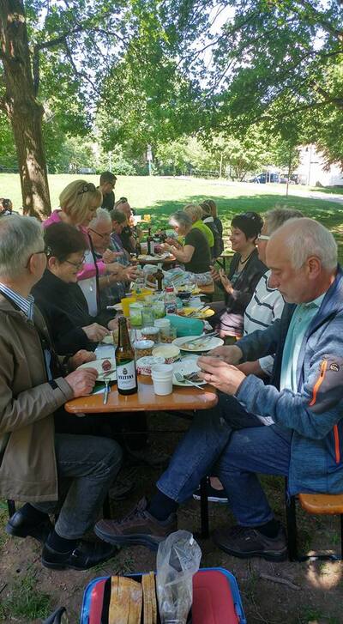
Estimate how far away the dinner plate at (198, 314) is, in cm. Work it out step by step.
Edge pixels: (177, 314), (214, 312)
Physical size ≈ 30.1 cm
Size in pixels = √((214 - 177)² + (314 - 312)²) = 37 px
Focal length ≈ 400 px
Depth = focal length · physical size / size in pixels = 400 · 30.1 / 37 = 325.4 cm
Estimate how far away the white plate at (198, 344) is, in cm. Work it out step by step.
Edge pixels: (174, 345), (223, 342)
Physical size ≈ 31.4 cm
Size in pixels = √((223 - 174)² + (345 - 342)²) = 49 px
Depth = focal length · physical size / size in pixels = 400 · 31.4 / 49 = 256.3 cm
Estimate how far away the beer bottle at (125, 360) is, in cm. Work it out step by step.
Edge pixels: (122, 316), (128, 395)
Physical size ≈ 39.3 cm
Size in pixels = √((128 - 122)² + (395 - 316)²) = 79 px
Depth = focal length · physical size / size in pixels = 400 · 39.3 / 79 = 199.0 cm
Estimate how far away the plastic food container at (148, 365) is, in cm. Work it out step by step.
Edge pixels: (135, 363), (164, 363)
Physical size ≈ 16.0 cm
Size in pixels = 164 - 135 = 29 px
Depth = focal length · physical size / size in pixels = 400 · 16.0 / 29 = 220.7 cm
